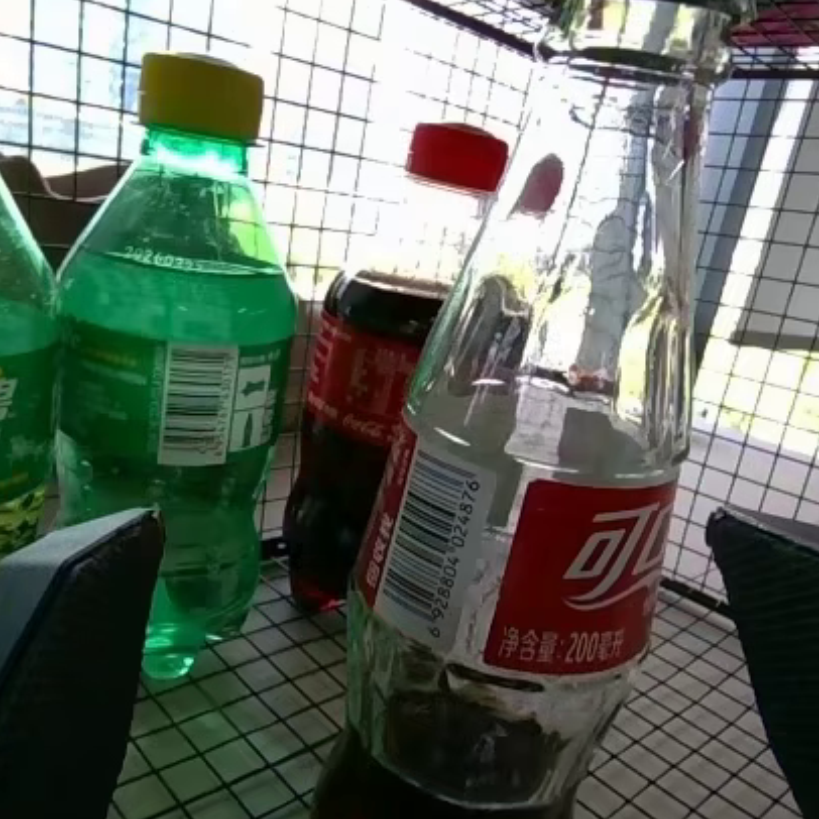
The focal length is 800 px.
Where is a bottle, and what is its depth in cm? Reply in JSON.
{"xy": [176, 297], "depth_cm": 18.7}
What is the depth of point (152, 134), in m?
0.194
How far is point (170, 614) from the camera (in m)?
0.224
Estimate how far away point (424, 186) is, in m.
0.235
